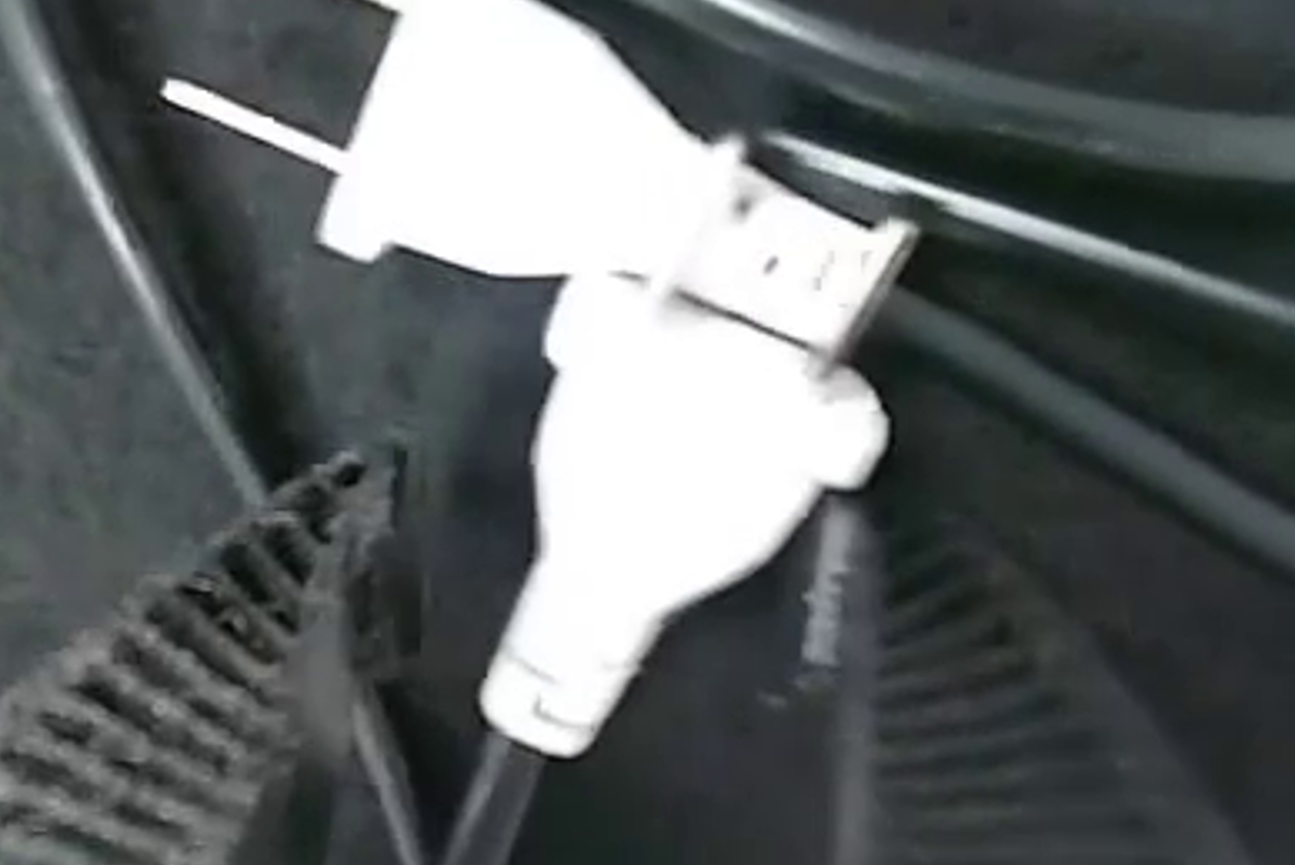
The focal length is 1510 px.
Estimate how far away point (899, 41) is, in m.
0.108
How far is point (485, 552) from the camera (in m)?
0.127
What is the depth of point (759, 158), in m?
0.113
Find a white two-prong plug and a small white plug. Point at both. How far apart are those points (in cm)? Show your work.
White two-prong plug: at (508, 151), depth: about 11.4 cm
Small white plug: at (692, 439), depth: about 11.4 cm
Gap across the image: about 2.6 cm
Depth gap = 11.4 - 11.4 = 0.0 cm
Total distance = sqrt(gap across the image^2 + depth gap^2) = sqrt(2.6^2 + 0.0^2) = 2.6 cm
